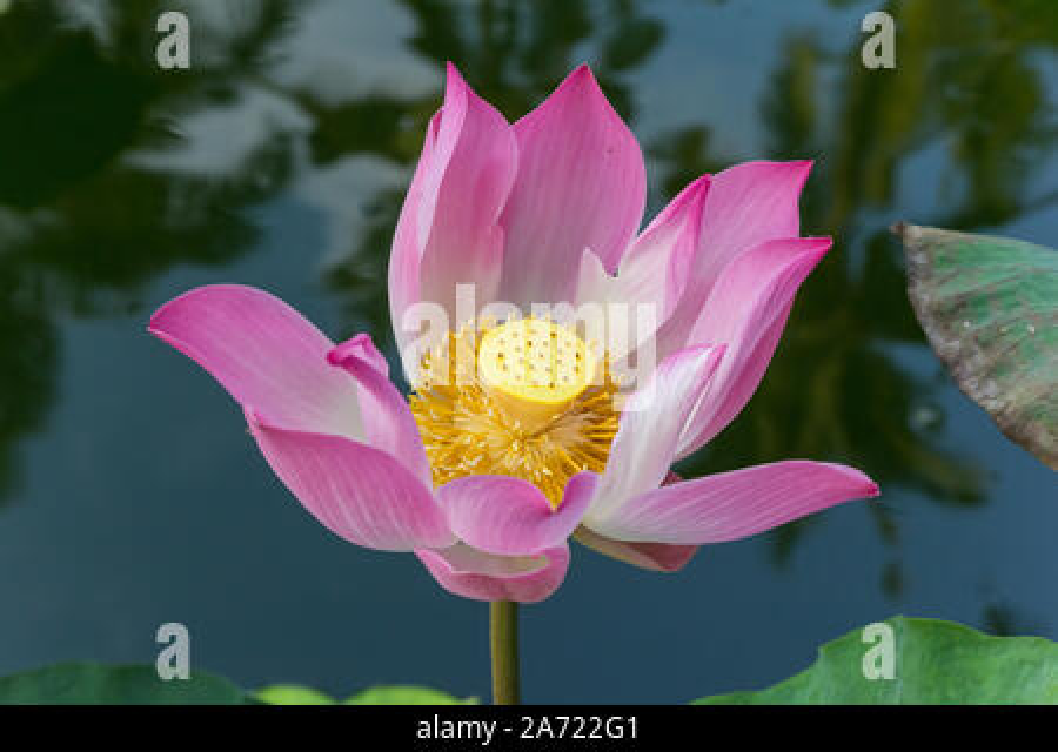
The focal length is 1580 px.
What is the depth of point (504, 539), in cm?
36.5
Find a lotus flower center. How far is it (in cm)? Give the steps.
Pixel: (516, 405)
Endpoints: (412, 395), (617, 414)
Span in pixels = sqrt((617 - 412)^2 + (414 - 395)^2) = 206 px
Actual span ≈ 5.6 cm
Depth = focal length * actual span / span in pixels = 1580 * 5.6 / 206 = 43.0 cm
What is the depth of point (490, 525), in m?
0.362
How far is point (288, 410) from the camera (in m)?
0.408
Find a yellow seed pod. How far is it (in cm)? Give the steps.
Pixel: (534, 365)
Endpoints: (478, 358), (593, 374)
Span in pixels = sqrt((593 - 478)^2 + (374 - 358)^2) = 116 px
Actual span ≈ 3.1 cm
Depth = focal length * actual span / span in pixels = 1580 * 3.1 / 116 = 42.2 cm
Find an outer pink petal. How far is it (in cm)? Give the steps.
Pixel: (454, 205)
Endpoints: (403, 341), (478, 97)
Span in pixels = sqrt((478 - 403)^2 + (341 - 97)^2) = 255 px
Actual span ≈ 6.8 cm
Depth = focal length * actual span / span in pixels = 1580 * 6.8 / 255 = 42.1 cm
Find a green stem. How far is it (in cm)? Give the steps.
Pixel: (504, 654)
Endpoints: (501, 602), (506, 703)
Span in pixels = sqrt((506 - 501)^2 + (703 - 602)^2) = 101 px
Actual span ≈ 2.5 cm
Depth = focal length * actual span / span in pixels = 1580 * 2.5 / 101 = 39.1 cm
